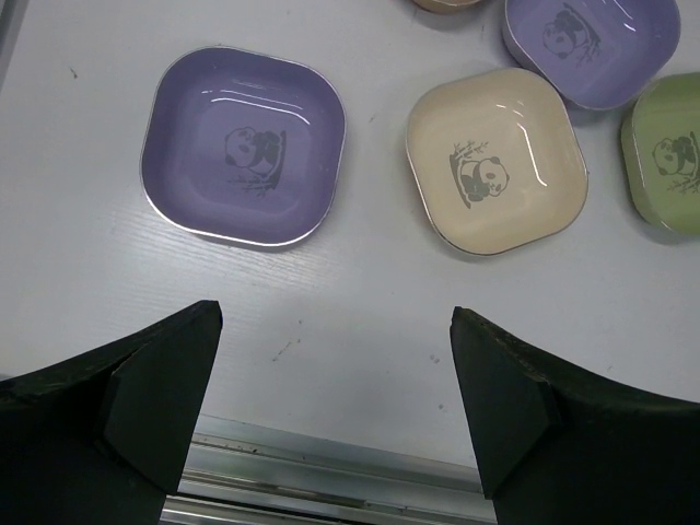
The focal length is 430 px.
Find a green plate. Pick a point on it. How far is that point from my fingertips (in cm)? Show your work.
Where the fingertips would meet: pixel (332, 314), depth ≈ 14.9 cm
Green plate: pixel (662, 126), depth ≈ 40.2 cm
Forward = object depth - fingertip depth = 40.2 - 14.9 = 25.3 cm
Right of the fingertips ≈ 30.1 cm
Down from the fingertips ≈ -14.9 cm
Distance = √(forward² + right² + down²) = √(25.3² + 30.1² + (-14.9)²) = 42.0 cm
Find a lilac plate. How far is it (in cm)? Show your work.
Pixel: (246, 133)
Edges: (149, 127), (338, 167)
Size in the image = √((338 - 149)² + (167 - 127)²) = 193 px
True size ≈ 14.3 cm
Depth = focal length × true size / size in the image = 430 × 14.3 / 193 = 31.9 cm
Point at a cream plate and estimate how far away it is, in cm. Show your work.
Pixel: (492, 147)
Edges: (469, 78), (524, 243)
Size in the image = √((524 - 469)² + (243 - 78)²) = 174 px
True size ≈ 14.7 cm
Depth = focal length × true size / size in the image = 430 × 14.7 / 174 = 36.3 cm
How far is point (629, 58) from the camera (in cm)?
39.4
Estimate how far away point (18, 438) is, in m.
0.060
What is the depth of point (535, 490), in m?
0.082
